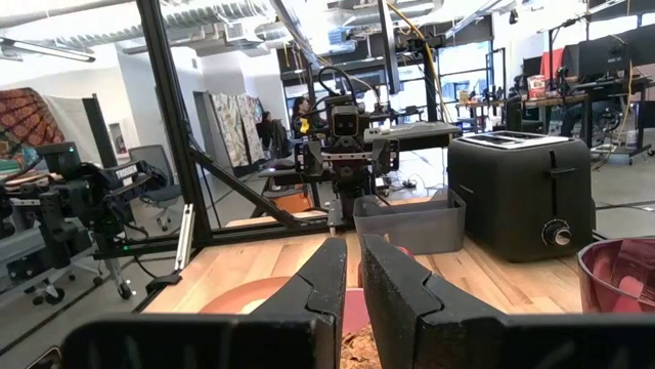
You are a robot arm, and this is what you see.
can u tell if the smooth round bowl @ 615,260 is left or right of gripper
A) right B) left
A
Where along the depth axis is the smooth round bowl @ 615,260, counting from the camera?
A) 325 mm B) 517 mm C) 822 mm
A
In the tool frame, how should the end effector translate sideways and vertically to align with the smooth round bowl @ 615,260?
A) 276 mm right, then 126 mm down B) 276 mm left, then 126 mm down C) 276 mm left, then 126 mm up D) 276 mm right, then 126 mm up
A
